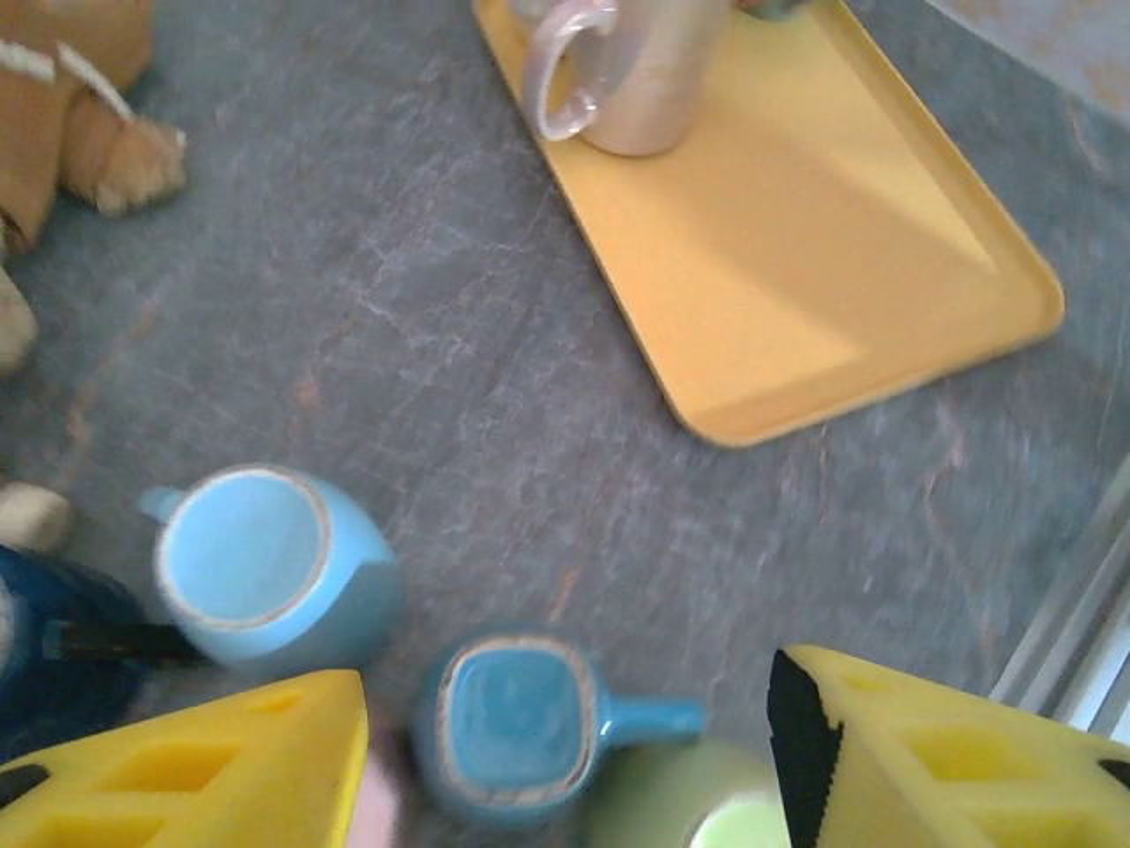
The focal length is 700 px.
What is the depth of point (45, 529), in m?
0.308
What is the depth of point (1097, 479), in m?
0.392
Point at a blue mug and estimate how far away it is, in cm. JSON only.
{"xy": [267, 573], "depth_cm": 23.0}
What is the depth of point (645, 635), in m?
0.335
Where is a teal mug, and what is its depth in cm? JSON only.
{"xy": [511, 725], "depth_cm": 21.8}
